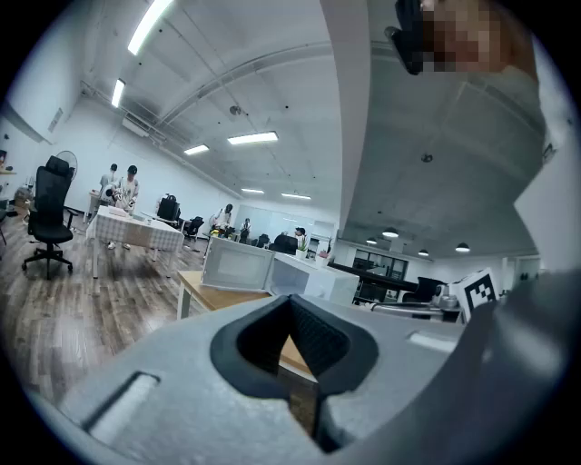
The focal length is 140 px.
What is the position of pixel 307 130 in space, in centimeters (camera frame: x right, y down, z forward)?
(40.2, -227.1, 267.8)

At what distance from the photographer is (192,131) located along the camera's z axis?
122.21 inches

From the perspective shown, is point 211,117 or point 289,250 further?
point 211,117

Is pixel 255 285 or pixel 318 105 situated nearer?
pixel 255 285

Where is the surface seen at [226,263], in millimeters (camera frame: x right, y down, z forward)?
(-322, 170, 655)

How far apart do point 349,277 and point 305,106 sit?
303.8 cm

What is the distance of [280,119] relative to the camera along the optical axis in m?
2.530

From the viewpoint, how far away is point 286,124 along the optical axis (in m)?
2.656

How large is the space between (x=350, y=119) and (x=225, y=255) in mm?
1345

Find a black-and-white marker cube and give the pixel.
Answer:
(478, 291)

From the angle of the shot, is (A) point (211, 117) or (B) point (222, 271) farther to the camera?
(A) point (211, 117)

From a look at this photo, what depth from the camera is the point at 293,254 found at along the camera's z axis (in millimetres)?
1845

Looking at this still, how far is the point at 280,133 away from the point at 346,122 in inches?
101.65

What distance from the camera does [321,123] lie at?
239.4 centimetres

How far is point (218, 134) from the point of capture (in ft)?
10.586

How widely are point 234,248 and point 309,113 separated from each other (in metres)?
2.995

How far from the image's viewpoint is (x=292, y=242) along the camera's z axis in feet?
6.200

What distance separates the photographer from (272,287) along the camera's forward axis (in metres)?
0.764
